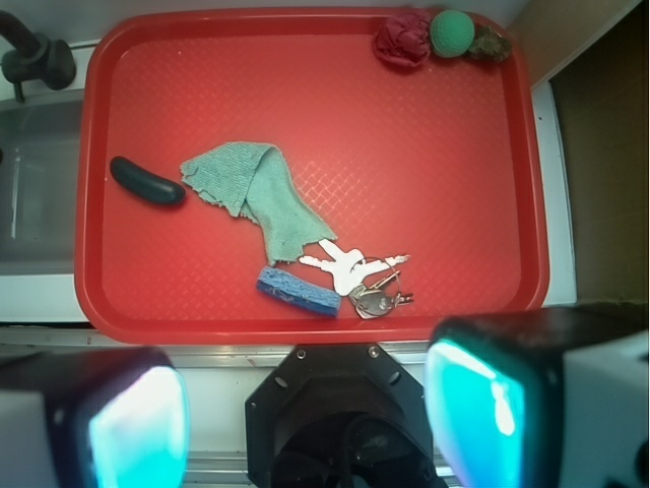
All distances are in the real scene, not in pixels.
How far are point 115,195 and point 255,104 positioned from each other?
0.153 m

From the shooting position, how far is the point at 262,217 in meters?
0.289

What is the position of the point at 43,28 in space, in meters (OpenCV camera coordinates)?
(-0.264, -0.218, 0.294)

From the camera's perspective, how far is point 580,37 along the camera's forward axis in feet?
0.788

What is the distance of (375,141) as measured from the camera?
303mm

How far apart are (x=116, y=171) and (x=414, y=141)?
0.877 feet

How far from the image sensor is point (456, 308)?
0.290 m

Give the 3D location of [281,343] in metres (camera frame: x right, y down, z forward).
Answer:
(-0.023, 0.079, 0.280)

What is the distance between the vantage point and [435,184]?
0.984ft

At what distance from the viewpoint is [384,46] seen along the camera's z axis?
0.989 feet

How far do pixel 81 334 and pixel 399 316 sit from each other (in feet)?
0.927

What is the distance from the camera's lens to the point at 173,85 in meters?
0.306

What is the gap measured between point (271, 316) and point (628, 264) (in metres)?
0.297

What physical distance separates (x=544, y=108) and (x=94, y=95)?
1.403ft

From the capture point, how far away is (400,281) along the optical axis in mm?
291

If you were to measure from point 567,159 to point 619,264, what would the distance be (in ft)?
0.364

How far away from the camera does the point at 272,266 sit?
0.944 ft

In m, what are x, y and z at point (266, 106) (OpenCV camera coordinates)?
(-0.039, -0.131, 0.305)
